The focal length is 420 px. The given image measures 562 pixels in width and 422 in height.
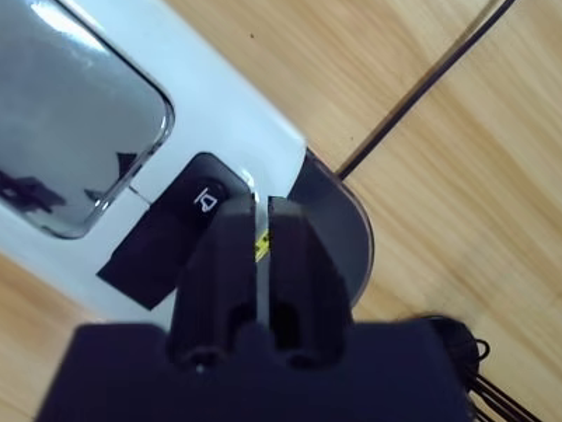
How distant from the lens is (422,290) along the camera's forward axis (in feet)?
1.305

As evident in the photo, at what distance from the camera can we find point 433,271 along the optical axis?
39.6 cm

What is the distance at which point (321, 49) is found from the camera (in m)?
0.336

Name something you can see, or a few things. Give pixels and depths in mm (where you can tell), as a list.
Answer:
- black cable (449,63)
- black button (206,202): 116 mm

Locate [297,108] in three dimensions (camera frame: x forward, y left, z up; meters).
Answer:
(0.339, -0.013, 0.082)

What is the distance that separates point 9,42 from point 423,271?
369mm

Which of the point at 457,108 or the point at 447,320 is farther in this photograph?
the point at 447,320

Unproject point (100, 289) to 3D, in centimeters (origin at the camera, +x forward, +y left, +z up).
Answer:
(11.7, 5.2, -2.3)

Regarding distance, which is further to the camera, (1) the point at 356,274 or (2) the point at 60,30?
(1) the point at 356,274

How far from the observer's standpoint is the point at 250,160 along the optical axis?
12.3 cm

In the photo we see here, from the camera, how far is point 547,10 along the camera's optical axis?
1.241 ft

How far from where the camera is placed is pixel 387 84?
0.354 meters

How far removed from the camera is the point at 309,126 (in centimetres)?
34.3

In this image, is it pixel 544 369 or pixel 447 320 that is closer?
pixel 447 320

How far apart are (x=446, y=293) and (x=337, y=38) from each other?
9.91 inches

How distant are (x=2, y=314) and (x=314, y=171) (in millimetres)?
282

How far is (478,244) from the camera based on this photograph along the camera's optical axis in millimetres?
403

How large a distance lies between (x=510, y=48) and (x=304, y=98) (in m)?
0.189
